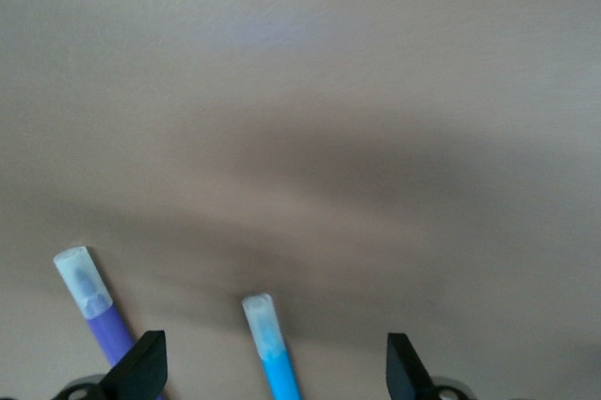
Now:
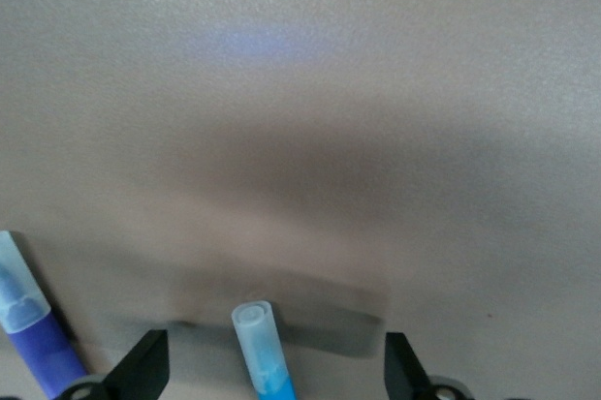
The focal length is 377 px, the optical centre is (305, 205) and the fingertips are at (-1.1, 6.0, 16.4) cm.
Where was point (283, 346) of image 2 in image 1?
[281, 327]
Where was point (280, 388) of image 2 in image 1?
[279, 357]
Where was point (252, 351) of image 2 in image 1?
[258, 329]
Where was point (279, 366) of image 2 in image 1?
[278, 341]
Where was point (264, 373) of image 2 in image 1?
[266, 346]
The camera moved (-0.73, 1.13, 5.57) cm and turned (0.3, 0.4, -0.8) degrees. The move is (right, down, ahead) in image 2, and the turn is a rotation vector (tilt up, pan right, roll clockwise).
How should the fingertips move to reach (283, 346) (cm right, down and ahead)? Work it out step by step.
Match in image 1: (281, 327)
Lens distortion: small
With the camera's turn undone = (281, 327) rotated by (-0.3, -0.4, 0.8) degrees = (277, 329)
Shift in y = 329 - 346 = -17 px
Pixels from centre = 329 - 205 = 124 px
Depth = (focal length * move down - pixels from centre * move ahead) / shift = (377 * 1.13 - 124 * 5.57) / (-17) = (426.01 - 690.68) / (-17) = -264.67 / (-17) = 15.6 cm
Right of the camera = (x - centre x) * depth / focal length = (283 - 305) * 15.6 / 377 = -0.9 cm
Down from the camera = (y - centre y) * depth / focal length = (346 - 205) * 15.6 / 377 = 5.8 cm
From the fingertips = (right, down, depth) - fingertips = (-0.9, 5.8, 15.6) - (-1.1, 6.0, 16.4) = (0.2, -0.2, -0.8) cm
If I closed now, would that point be between the fingertips? yes
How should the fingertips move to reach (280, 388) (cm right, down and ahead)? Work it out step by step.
Match in image 1: (279, 357)
Lens distortion: small
With the camera's turn undone = (279, 357) rotated by (-0.3, -0.4, 0.8) degrees = (274, 359)
Shift in y = 359 - 388 = -29 px
Pixels from centre = 359 - 205 = 154 px
Depth = (focal length * move down - pixels from centre * move ahead) / shift = (377 * 1.13 - 154 * 5.57) / (-29) = (426.01 - 857.78) / (-29) = -431.77 / (-29) = 14.9 cm
Right of the camera = (x - centre x) * depth / focal length = (280 - 305) * 14.9 / 377 = -1.0 cm
Down from the camera = (y - centre y) * depth / focal length = (388 - 205) * 14.9 / 377 = 7.2 cm
From the fingertips = (right, down, depth) - fingertips = (-1.0, 7.2, 14.9) - (-1.1, 6.0, 16.4) = (0.1, 1.2, -1.5) cm
If I closed now, would that point be between the fingertips? maybe
